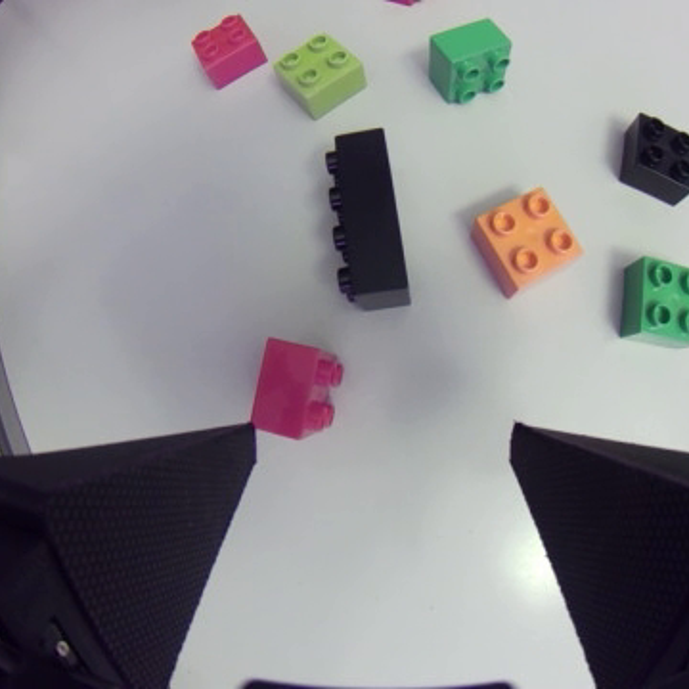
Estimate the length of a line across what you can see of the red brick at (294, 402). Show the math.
Actual span ≈ 3.2 cm
Opposite edges: (287, 438), (306, 344)
Apparent span = √((306 − 287)² + (438 − 344)²) = 96 px
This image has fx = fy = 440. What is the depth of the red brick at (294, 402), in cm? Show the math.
Depth = focal length × actual span ÷ apparent span = 440 × 3.2 ÷ 96 = 14.7 cm
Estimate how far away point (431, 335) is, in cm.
17.1
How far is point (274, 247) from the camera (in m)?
0.181
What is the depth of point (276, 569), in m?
0.161
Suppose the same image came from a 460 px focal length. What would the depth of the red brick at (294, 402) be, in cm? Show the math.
Depth = focal length × actual span ÷ apparent span = 460 × 3.2 ÷ 96 = 15.3 cm
